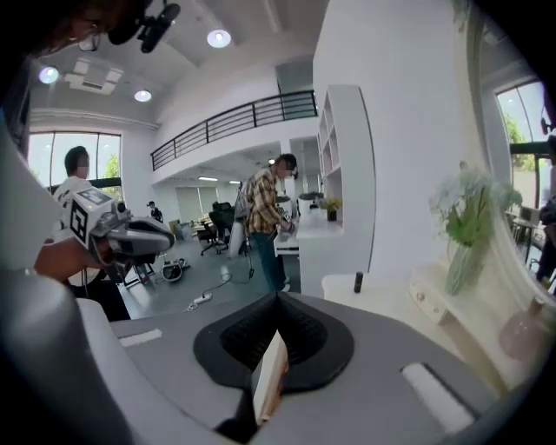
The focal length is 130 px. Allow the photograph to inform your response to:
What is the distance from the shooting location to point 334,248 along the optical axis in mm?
960

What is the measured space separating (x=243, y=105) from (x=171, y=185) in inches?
162.58

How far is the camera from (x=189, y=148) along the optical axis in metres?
3.197

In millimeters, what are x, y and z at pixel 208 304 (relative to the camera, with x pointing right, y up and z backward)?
(-825, -945, -1309)

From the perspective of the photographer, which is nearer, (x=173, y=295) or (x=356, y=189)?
(x=356, y=189)

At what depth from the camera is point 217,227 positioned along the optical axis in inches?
93.01

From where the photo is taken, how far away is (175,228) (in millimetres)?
4459

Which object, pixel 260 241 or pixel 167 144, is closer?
pixel 260 241

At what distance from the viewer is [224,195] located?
17.893ft

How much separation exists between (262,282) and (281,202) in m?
1.379

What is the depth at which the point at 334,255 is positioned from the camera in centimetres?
97.4

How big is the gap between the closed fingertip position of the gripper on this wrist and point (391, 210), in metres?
0.860

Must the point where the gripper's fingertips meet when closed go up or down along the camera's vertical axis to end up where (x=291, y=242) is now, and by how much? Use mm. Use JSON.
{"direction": "down", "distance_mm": 94}

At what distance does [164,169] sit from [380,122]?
18.497ft

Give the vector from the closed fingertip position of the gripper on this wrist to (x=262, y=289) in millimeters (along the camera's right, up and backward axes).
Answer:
(-190, -760, -1431)

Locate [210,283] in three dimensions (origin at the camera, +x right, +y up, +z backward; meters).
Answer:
(-1.004, -0.871, -1.722)

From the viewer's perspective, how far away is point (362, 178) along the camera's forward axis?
799 mm

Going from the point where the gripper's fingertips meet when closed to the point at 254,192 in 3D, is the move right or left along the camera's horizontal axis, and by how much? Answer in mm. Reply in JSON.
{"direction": "left", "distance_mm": 204}

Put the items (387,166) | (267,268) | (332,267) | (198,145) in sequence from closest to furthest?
1. (387,166)
2. (332,267)
3. (267,268)
4. (198,145)

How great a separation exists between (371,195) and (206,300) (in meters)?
1.998

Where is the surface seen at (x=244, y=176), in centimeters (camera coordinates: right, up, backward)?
(-134.3, 190.3, -491.8)

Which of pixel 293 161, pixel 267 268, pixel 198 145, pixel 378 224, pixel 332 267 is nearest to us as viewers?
pixel 378 224

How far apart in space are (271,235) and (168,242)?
105.9 cm

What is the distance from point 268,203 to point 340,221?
2.580 feet

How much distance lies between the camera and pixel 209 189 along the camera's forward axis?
212.55 inches

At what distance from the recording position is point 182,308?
1.206 meters

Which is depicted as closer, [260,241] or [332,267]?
[332,267]
